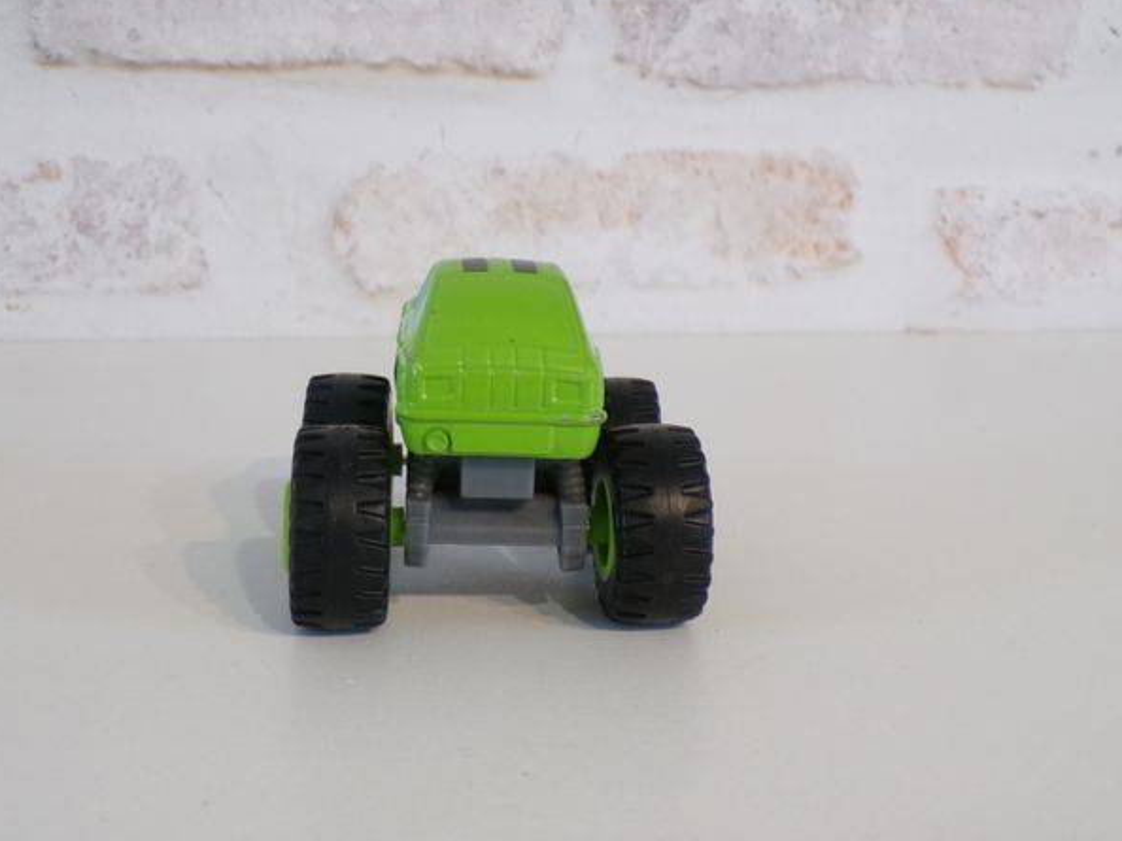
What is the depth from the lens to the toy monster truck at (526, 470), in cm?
25.1
